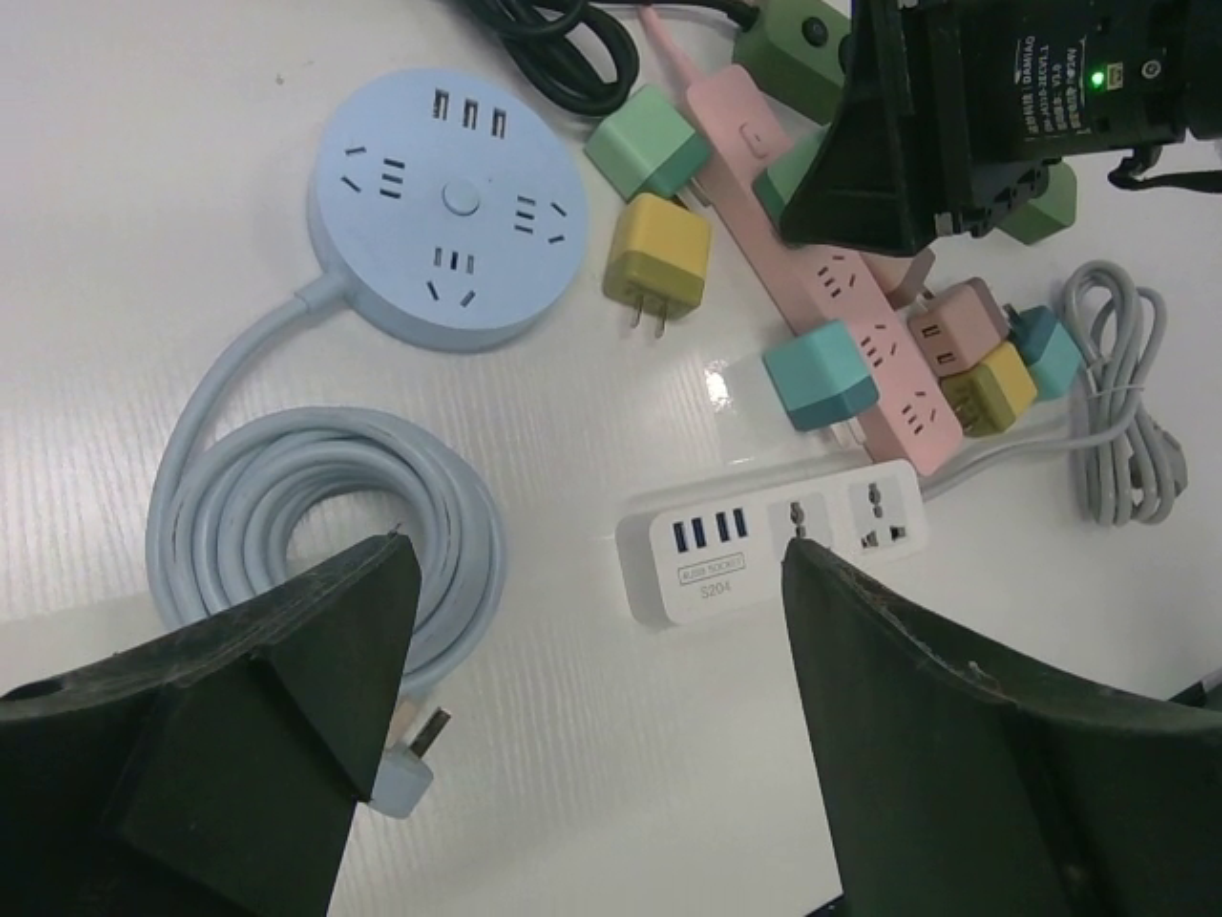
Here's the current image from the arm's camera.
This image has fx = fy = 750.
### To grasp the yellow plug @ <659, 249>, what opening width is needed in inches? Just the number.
1.7

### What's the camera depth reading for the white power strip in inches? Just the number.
12.5

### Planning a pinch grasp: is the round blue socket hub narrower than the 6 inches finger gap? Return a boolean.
True

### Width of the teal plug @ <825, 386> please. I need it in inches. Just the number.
1.7

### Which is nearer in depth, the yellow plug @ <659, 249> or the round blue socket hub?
round blue socket hub

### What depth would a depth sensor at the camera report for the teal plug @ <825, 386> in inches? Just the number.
13.9

